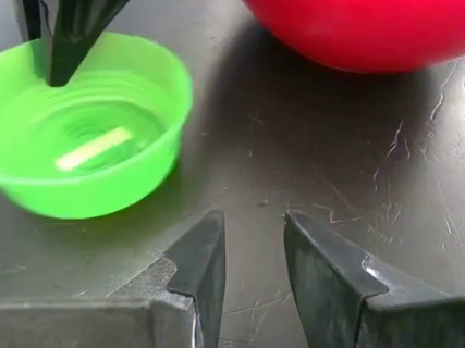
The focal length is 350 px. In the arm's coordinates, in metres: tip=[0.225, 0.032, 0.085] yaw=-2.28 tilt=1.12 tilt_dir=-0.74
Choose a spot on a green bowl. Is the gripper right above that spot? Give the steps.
Green bowl: pixel (66, 131)
Spot straight below the gripper: (236, 311)
Offset right in the image ≈ -0.100 m
Offset up in the image ≈ 0.099 m
Image right, in the arm's axes = (cos(yaw), sin(yaw)) = (cos(-2.28), sin(-2.28)) = (-0.651, -0.759)
Image up, in the arm's axes = (-sin(yaw), cos(yaw)) = (0.759, -0.651)
Move = offset right * image right + offset up * image up = -0.100 * (-0.651, -0.759) + 0.099 * (0.759, -0.651) = (0.140, 0.011) m
Goal = tip + move = (0.225, 0.032) + (0.140, 0.011) = (0.365, 0.043) m
Length of the move = sqrt(0.140^2 + 0.011^2) = 0.140 m
Lined up (within 0.02 m)? 0.140 >= 0.02, so no
